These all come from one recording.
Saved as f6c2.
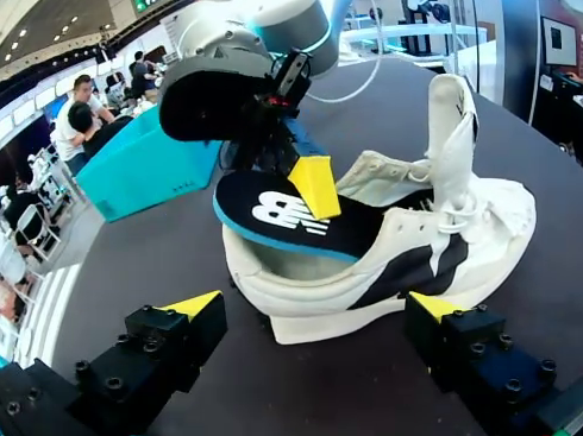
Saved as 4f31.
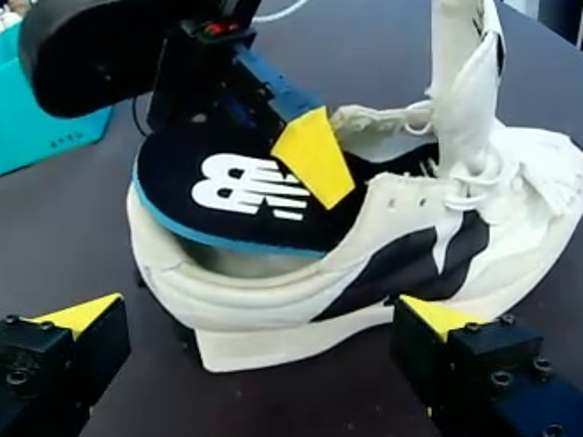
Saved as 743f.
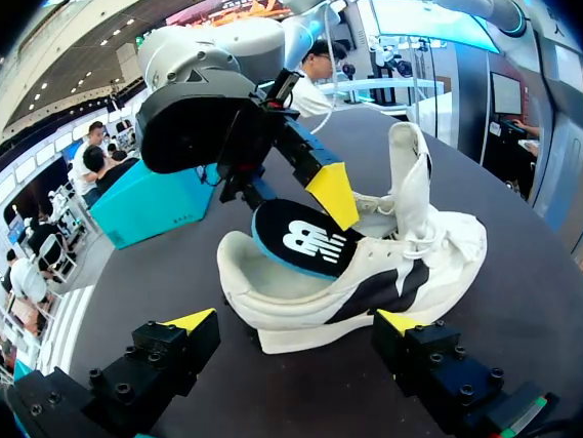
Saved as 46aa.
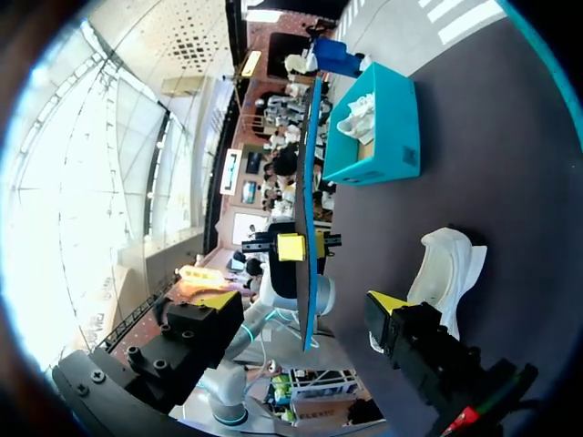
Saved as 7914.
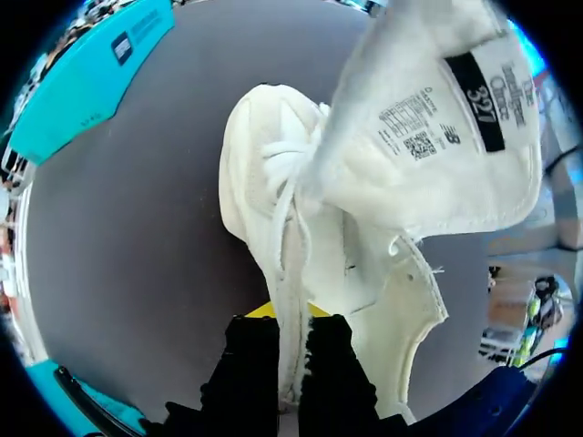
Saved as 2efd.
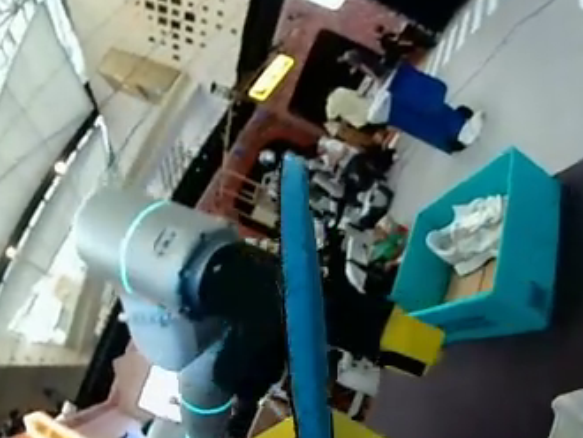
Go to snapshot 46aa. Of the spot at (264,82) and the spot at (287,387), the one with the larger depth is the spot at (264,82).
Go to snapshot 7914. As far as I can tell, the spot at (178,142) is 16.7 cm from the camera.
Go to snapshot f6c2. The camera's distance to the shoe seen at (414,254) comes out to 14.0 cm.
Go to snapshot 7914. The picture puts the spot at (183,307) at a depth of 14.4 cm.
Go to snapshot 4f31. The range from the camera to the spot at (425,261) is 16.4 cm.
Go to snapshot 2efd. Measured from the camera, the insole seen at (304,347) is 8.7 cm away.
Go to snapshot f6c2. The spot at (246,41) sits 21.1 cm from the camera.
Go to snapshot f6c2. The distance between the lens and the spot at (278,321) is 19.6 cm.
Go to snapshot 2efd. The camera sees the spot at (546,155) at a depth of 180.1 cm.
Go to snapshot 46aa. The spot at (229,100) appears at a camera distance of 598.9 cm.
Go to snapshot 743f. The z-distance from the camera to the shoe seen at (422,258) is 15.2 cm.
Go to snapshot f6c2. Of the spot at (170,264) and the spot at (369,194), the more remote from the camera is the spot at (170,264).
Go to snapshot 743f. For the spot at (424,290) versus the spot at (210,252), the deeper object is the spot at (210,252).
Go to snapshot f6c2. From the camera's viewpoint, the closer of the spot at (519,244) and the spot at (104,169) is the spot at (519,244).
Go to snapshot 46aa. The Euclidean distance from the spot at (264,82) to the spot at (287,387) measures 793.5 cm.
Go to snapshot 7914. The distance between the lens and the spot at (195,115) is 17.5 cm.
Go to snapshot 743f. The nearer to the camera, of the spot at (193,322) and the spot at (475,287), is the spot at (193,322).
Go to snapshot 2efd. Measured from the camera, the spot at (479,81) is 334.5 cm away.
